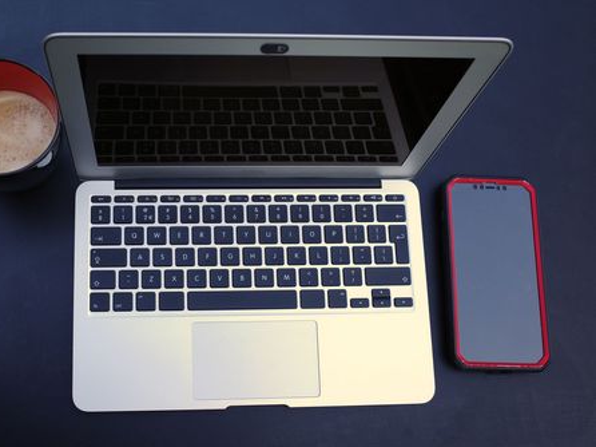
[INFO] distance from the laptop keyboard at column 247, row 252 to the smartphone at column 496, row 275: 19.7 centimeters.
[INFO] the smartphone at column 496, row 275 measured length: 15.0 centimeters.
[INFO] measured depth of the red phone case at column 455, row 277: 77.9 centimeters.
